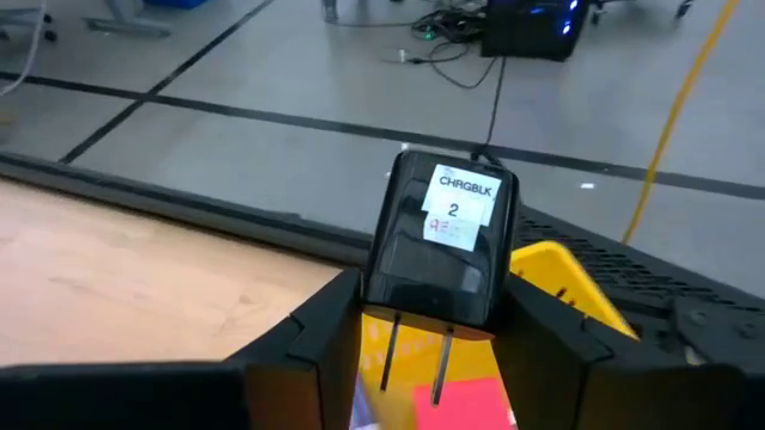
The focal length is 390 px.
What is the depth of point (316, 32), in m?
2.485
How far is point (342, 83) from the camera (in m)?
2.065
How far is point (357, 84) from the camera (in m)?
2.054
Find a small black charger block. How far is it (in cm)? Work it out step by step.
Pixel: (439, 256)
Edge pixels: (369, 261), (500, 294)
Size in the image = sqrt((500 - 369)**2 + (294 - 261)**2) = 135 px
Physical size ~ 3.0 cm
Depth = focal length * physical size / size in the image = 390 * 3.0 / 135 = 8.7 cm
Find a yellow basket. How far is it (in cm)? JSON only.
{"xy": [543, 262], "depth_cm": 18.7}
